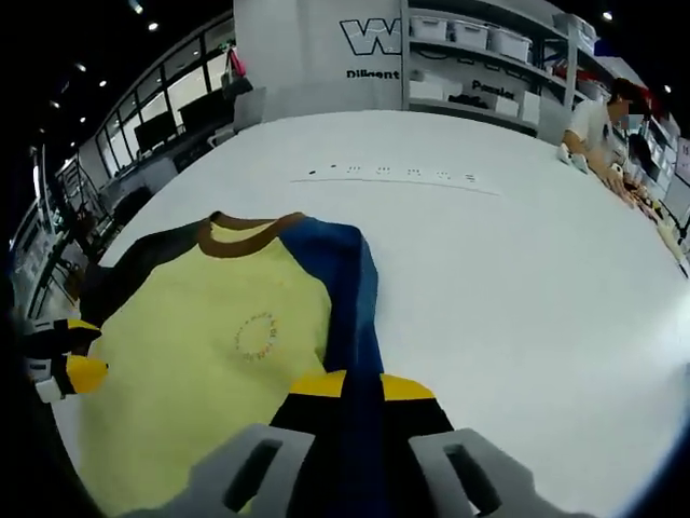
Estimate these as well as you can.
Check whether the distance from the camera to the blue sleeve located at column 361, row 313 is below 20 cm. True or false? true
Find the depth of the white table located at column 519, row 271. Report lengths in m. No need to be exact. The white table located at column 519, row 271 sits about 0.17 m away.
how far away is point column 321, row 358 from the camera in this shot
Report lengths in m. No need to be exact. Roughly 0.12 m from the viewpoint.
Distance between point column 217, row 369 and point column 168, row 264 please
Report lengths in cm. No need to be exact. That's roughly 16 cm.
